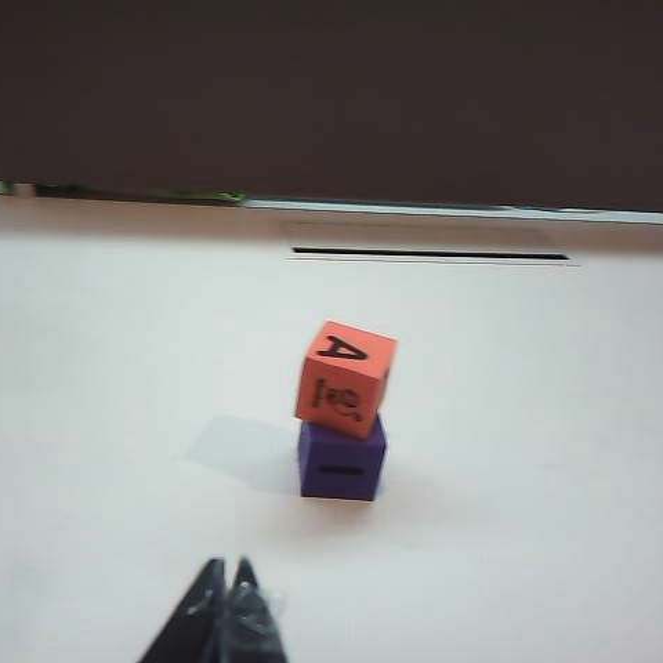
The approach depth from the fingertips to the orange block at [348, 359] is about 0.270 m.
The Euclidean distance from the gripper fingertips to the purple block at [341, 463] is 0.320 m.
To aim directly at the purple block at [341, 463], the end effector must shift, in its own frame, down.
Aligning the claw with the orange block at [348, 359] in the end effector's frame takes 0.043 m right and 0.125 m down.
